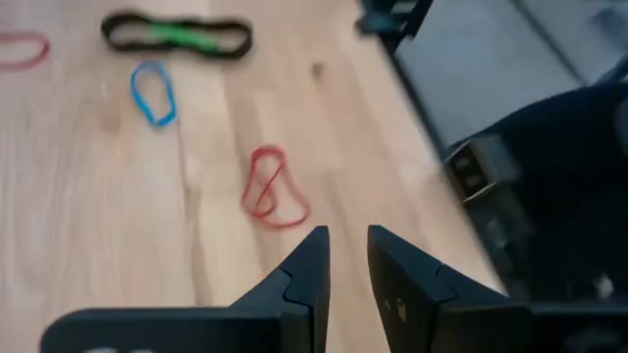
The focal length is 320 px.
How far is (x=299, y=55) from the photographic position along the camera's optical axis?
0.34 meters

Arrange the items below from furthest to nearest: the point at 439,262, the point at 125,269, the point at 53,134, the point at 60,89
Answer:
the point at 60,89, the point at 53,134, the point at 125,269, the point at 439,262

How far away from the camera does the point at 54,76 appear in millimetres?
290

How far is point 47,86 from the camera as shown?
28.4 cm

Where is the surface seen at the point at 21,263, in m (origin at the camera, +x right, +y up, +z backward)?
(-0.202, -0.057, -0.215)

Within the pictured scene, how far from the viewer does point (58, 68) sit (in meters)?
0.29

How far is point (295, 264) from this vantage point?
0.08m

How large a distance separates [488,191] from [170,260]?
0.25m

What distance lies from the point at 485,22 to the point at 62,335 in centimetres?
222.3

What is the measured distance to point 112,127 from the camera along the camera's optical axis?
10.76 inches

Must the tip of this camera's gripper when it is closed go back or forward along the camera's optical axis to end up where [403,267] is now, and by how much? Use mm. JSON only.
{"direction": "back", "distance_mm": 36}

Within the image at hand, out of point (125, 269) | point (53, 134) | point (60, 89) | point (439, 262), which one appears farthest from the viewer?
point (60, 89)

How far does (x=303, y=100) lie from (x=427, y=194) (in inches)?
5.84

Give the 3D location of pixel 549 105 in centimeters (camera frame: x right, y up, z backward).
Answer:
(46.0, 14.7, -62.3)

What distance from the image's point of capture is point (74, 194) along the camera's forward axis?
242mm

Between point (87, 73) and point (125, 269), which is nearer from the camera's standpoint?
point (125, 269)

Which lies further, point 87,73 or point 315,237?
point 87,73

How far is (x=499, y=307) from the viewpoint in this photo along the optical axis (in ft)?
0.13

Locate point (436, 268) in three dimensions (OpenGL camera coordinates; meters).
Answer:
(0.027, -0.020, -0.073)

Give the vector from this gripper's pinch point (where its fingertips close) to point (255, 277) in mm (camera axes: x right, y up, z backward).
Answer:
(-55, -53, -122)

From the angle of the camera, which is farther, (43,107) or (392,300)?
(43,107)

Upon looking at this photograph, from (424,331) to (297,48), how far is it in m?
0.34

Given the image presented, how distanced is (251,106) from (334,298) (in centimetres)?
18.9

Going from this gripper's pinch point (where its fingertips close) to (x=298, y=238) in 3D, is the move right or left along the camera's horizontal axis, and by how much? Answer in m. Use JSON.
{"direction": "left", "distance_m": 0.024}

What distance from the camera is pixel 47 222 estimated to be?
0.23 metres

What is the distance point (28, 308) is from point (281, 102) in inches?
9.62

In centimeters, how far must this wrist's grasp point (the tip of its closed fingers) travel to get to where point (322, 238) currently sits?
1.8
